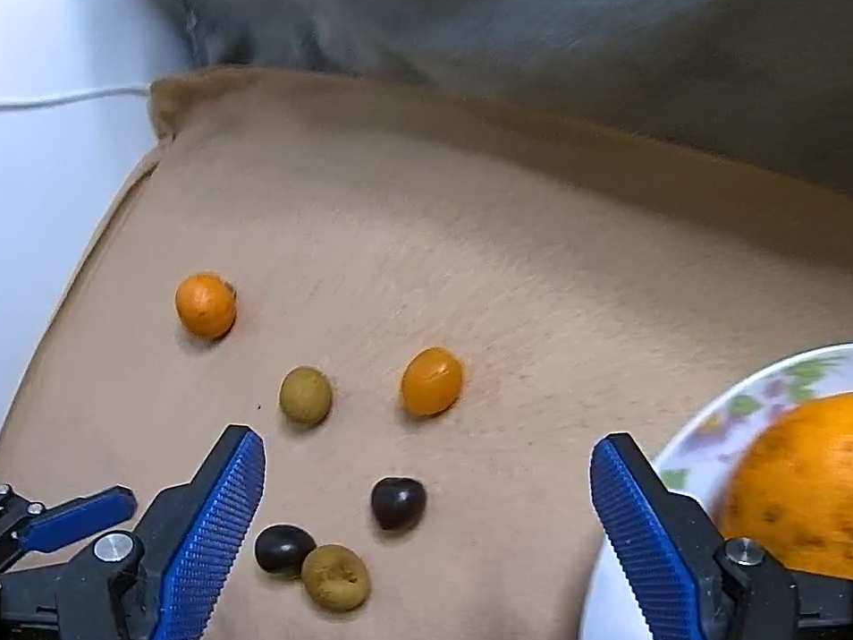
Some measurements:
[request] What would you say the width of the small orange located at x=429, y=386 is, in centimetres?
[reply] 2.5 centimetres
[request] How far does the small orange located at x=429, y=386 sit from the dark brown round fruit located at x=400, y=499, in centimetres?
[reply] 4.7 centimetres
[request] Looking at this photo, what's the depth of the dark brown round fruit located at x=400, y=499, in centimetres?
[reply] 20.6 centimetres
